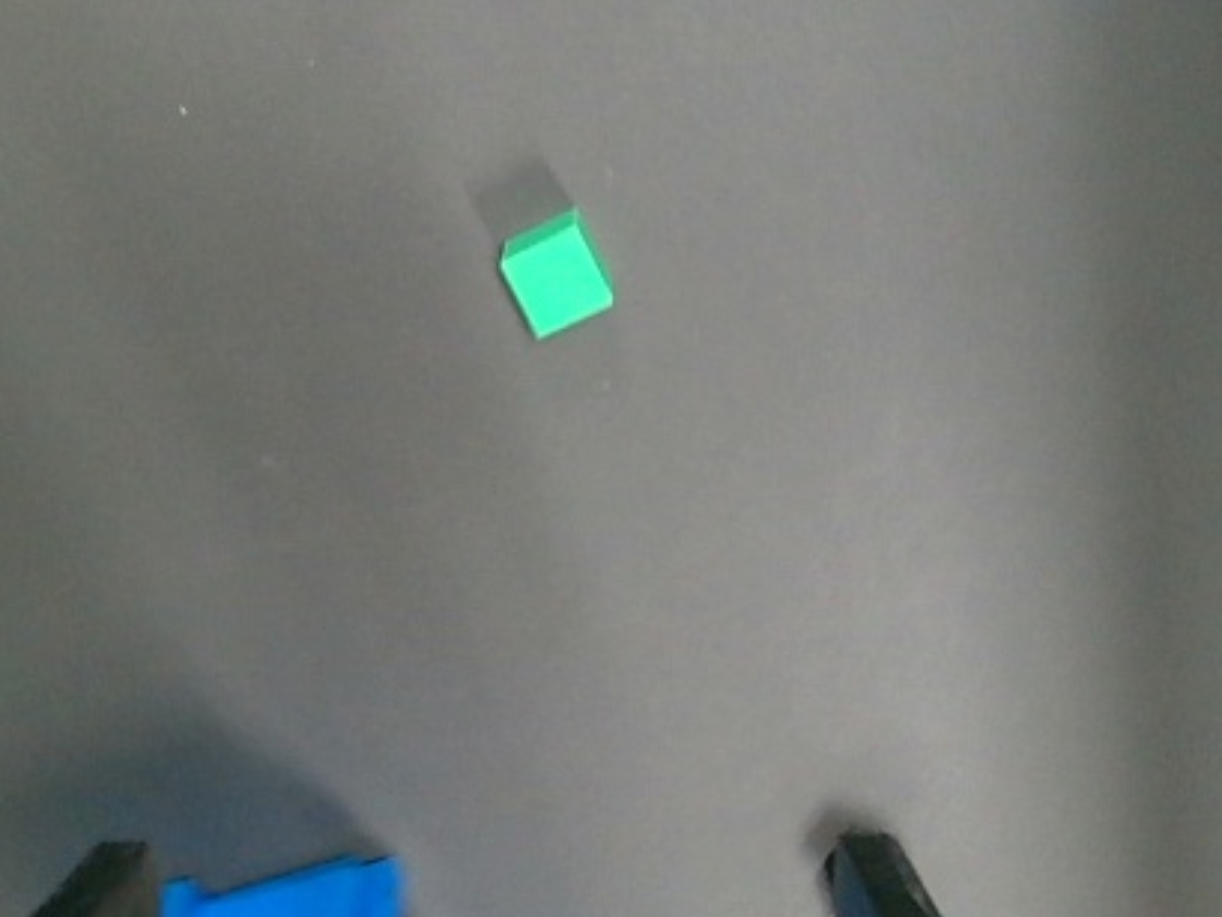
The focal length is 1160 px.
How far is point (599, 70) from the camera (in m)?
0.465
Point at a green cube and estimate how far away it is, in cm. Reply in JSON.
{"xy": [554, 270], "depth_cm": 47.6}
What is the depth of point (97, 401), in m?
0.529
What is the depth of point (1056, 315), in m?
0.510
